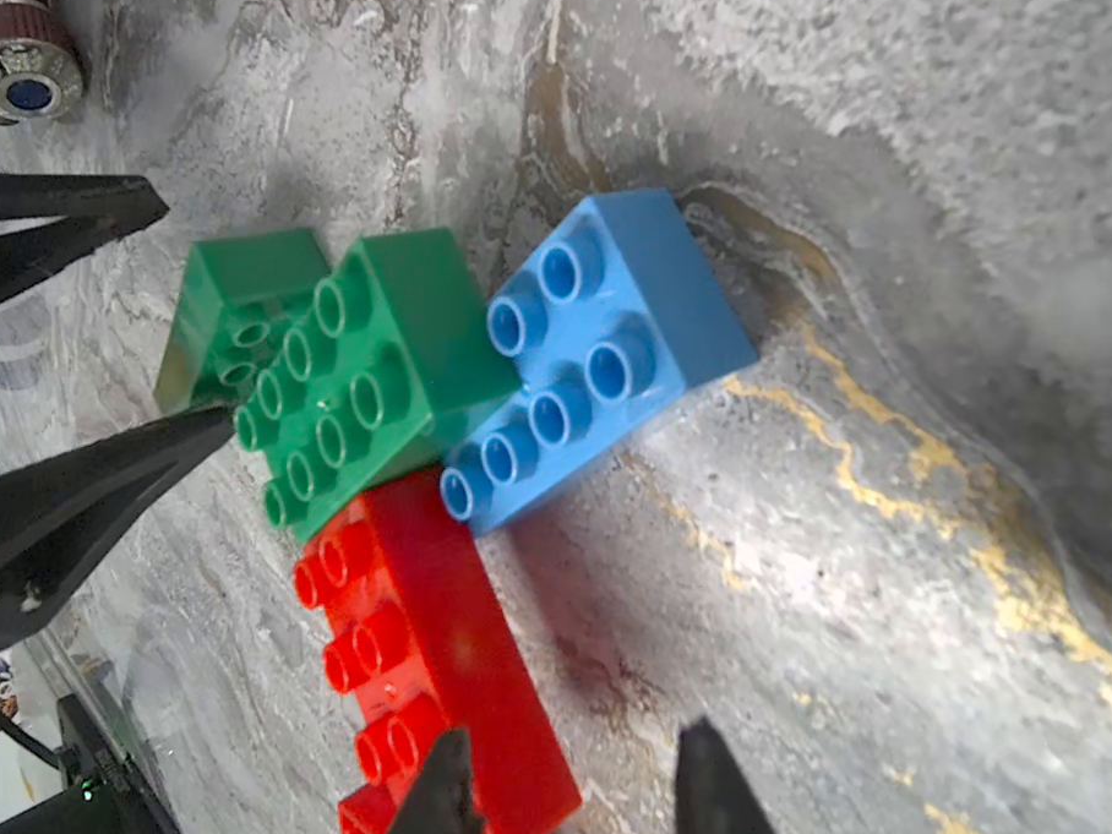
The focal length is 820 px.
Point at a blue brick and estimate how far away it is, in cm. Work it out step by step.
Location: (615, 327)
Edges: (512, 281), (619, 442)
Size in the image = √((619 - 512)² + (442 - 281)²) = 193 px
Actual size ≈ 3.1 cm
Distance from the camera = focal length · actual size / size in the image = 820 · 3.1 / 193 = 13.2 cm
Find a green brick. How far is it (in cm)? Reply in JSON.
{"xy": [387, 377], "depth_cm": 13.5}
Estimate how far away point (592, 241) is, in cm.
12.3
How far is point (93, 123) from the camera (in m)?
0.330
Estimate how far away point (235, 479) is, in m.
0.284
